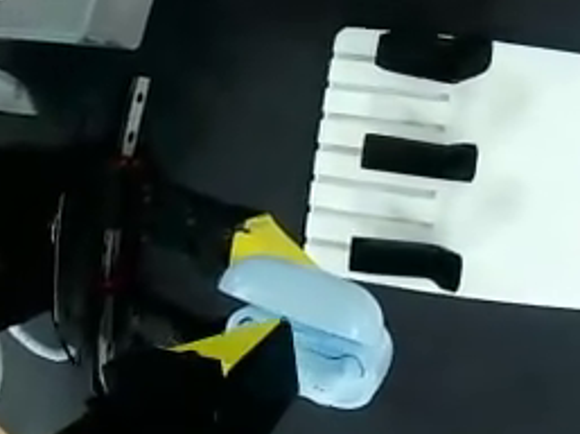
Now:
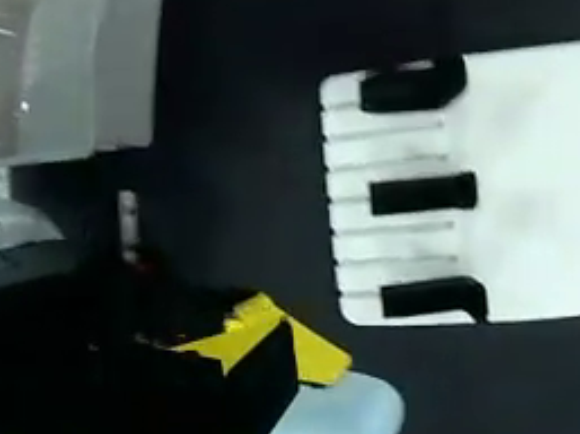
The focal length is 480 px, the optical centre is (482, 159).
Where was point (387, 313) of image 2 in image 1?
[352, 266]
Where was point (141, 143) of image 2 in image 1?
[129, 45]
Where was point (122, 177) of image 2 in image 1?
[106, 73]
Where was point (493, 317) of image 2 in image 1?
[460, 291]
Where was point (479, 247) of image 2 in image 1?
[456, 220]
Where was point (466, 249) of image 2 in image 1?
[442, 220]
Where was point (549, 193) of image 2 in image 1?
[535, 185]
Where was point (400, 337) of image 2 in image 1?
hidden
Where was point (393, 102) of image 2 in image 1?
[408, 66]
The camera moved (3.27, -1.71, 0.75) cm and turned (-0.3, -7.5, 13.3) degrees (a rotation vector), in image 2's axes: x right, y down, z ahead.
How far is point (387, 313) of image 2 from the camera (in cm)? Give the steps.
Same point in image 1: (352, 266)
Lens distortion: too large to triangulate
Depth ≈ 26.2 cm
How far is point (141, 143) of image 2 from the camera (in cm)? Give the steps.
Same point in image 1: (129, 45)
Lens distortion: too large to triangulate
Depth ≈ 32.2 cm
